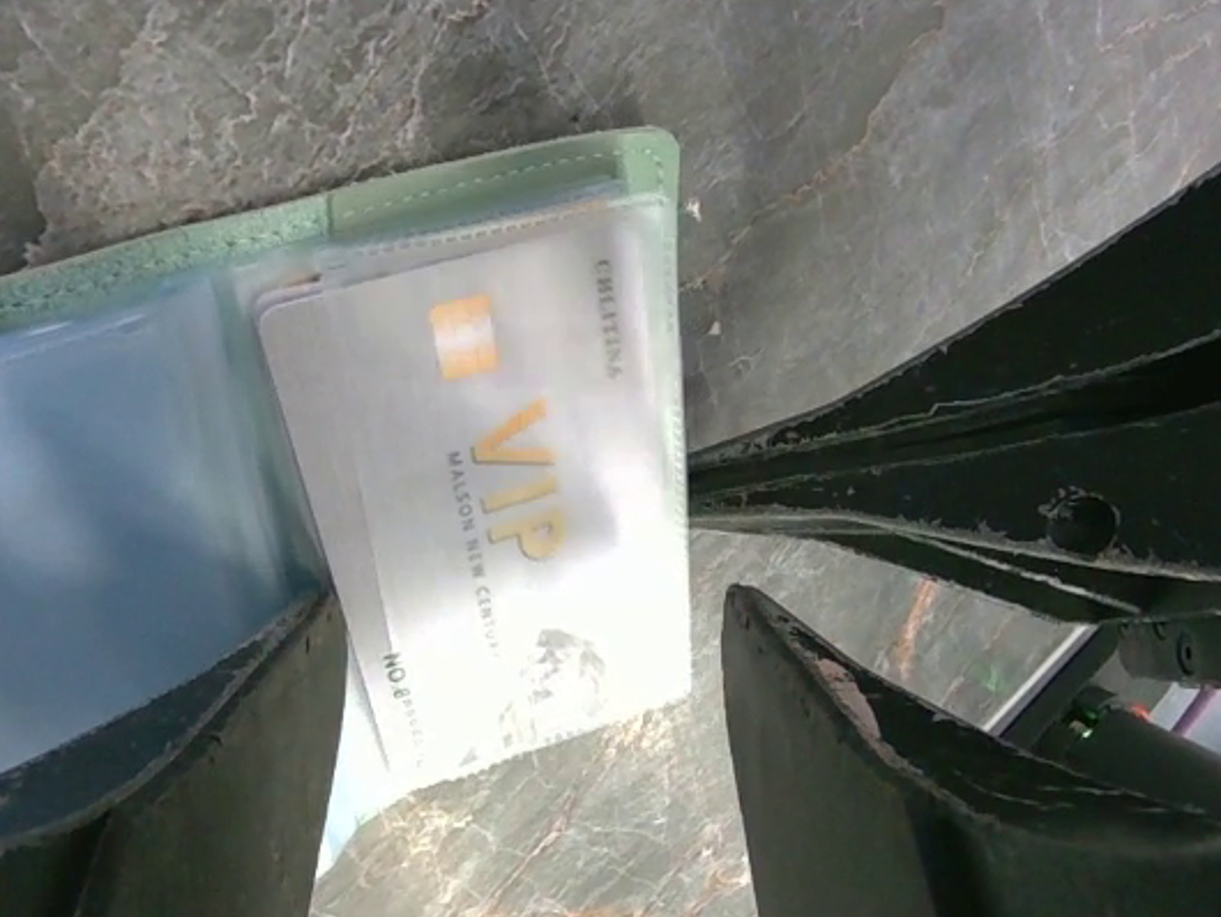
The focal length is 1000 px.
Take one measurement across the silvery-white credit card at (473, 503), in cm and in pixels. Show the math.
Physical span ≈ 5.6 cm
Opposite edges: (324, 547), (664, 447)
Span in pixels = √((664 - 324)² + (547 - 447)²) = 354 px
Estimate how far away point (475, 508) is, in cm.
14.9
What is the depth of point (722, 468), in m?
0.175
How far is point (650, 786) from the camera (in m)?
0.226
